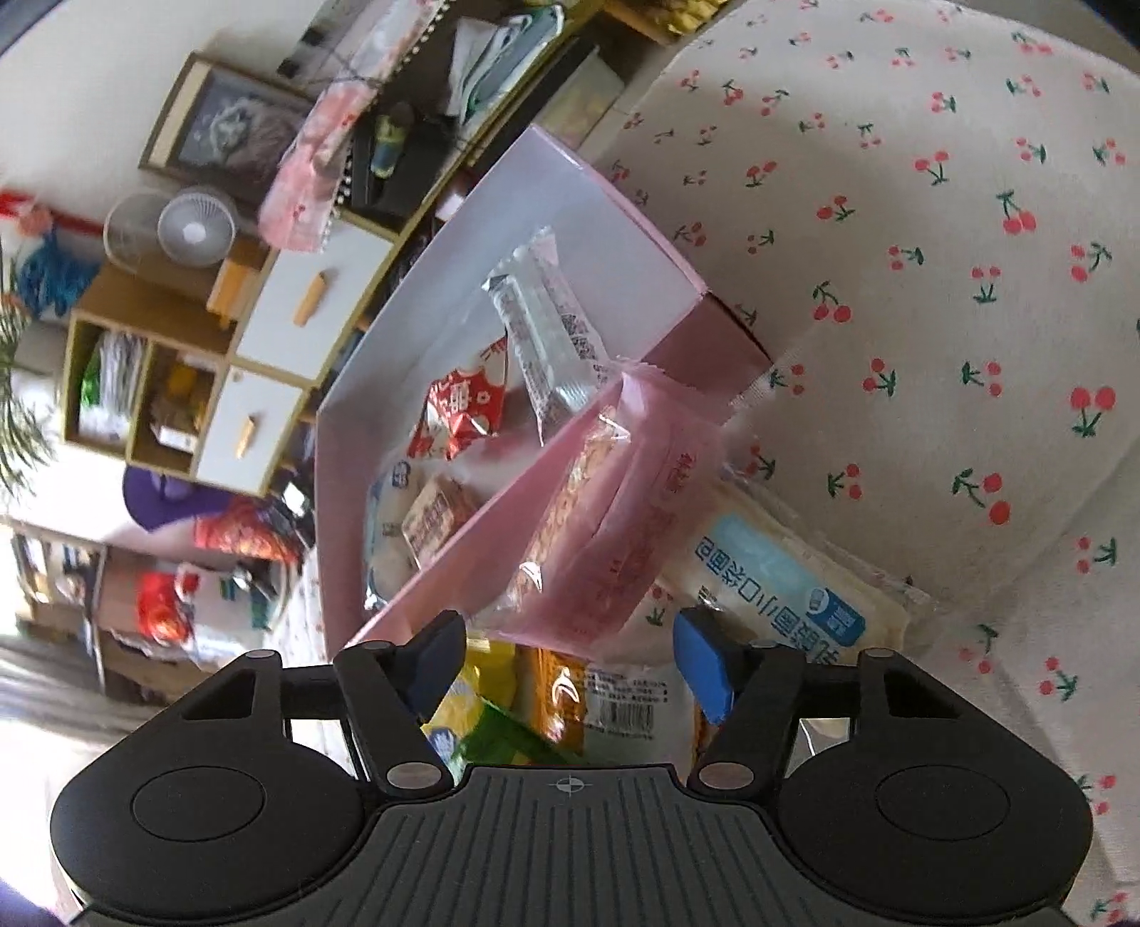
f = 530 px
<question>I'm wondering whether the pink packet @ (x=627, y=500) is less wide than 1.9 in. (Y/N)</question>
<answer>Y.</answer>
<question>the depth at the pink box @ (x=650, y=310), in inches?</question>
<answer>About 8.2 in.</answer>
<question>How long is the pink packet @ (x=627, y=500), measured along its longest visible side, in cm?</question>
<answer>About 8.6 cm.</answer>
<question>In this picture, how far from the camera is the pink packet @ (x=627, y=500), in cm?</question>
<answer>About 14.2 cm.</answer>
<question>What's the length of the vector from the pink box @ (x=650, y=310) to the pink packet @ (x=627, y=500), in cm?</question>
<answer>About 10.3 cm.</answer>
